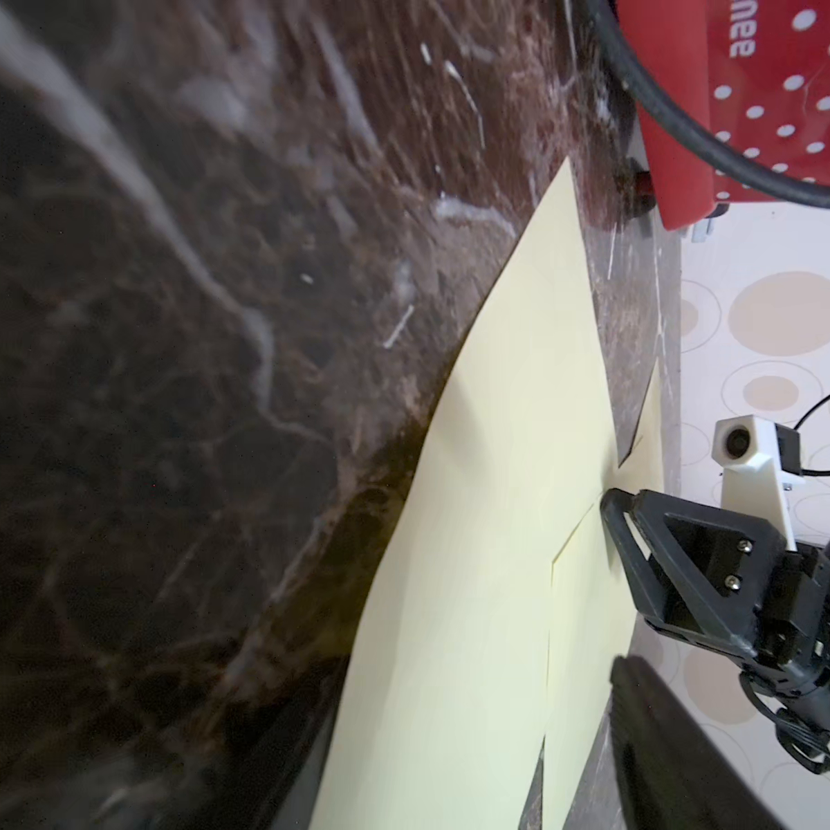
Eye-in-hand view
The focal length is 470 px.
the paper located at <443, 698> left or right of hand ... left
Gripper-view vertical move to the paper located at <443, 698> ... down
